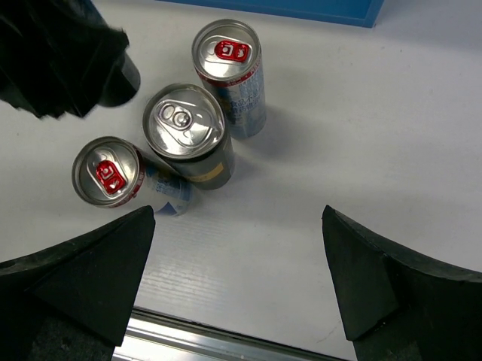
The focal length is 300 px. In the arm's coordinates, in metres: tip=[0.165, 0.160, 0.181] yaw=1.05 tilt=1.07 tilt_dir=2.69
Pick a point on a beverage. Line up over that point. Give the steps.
Beverage: pixel (186, 131)
Where the gripper would land: (263, 226)
Offset right in the picture: about -0.040 m
Offset up in the picture: about 0.057 m
Picture right, in the arm's axes = (cos(yaw), sin(yaw)) = (cos(1.05), sin(1.05)) = (0.498, 0.867)
Picture up, in the arm's axes = (-sin(yaw), cos(yaw)) = (-0.867, 0.498)
Move = offset right * picture right + offset up * picture up = -0.040 * (0.498, 0.867) + 0.057 * (-0.867, 0.498) = (-0.069, -0.006) m
Goal = tip + move = (0.165, 0.160) + (-0.069, -0.006) = (0.096, 0.154) m
Length of the move = sqrt((-0.069)^2 + (-0.006)^2) = 0.069 m
Already lined up (within 0.02 m)? 0.069 >= 0.02, so no
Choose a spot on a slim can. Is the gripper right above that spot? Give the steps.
Slim can: pixel (227, 47)
Where the gripper would land: (263, 226)
Offset right in the picture: about -0.016 m
Offset up in the picture: about 0.127 m
Picture right, in the arm's axes = (cos(yaw), sin(yaw)) = (cos(1.05), sin(1.05)) = (0.498, 0.867)
Picture up, in the arm's axes = (-sin(yaw), cos(yaw)) = (-0.867, 0.498)
Move = offset right * picture right + offset up * picture up = -0.016 * (0.498, 0.867) + 0.127 * (-0.867, 0.498) = (-0.118, 0.049) m
Goal = tip + move = (0.165, 0.160) + (-0.118, 0.049) = (0.047, 0.209) m
Length of the move = sqrt((-0.118)^2 + 0.049^2) = 0.128 m
Lined up (within 0.02 m)? 0.128 >= 0.02, so no
